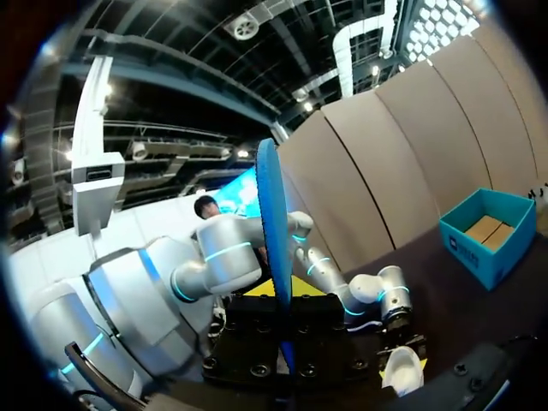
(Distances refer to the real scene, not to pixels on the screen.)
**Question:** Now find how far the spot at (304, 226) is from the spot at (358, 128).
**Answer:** about 1.27 meters

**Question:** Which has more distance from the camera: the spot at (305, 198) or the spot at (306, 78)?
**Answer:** the spot at (306, 78)

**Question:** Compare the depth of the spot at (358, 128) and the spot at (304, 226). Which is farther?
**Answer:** the spot at (358, 128)

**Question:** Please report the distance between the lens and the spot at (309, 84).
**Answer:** about 4.62 meters

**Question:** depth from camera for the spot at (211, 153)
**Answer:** about 5.55 meters

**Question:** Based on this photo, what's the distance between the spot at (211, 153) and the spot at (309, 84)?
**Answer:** about 3.94 meters

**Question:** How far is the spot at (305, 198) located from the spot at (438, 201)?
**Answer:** about 1.54 meters

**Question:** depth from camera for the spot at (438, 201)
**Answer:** about 1.40 meters

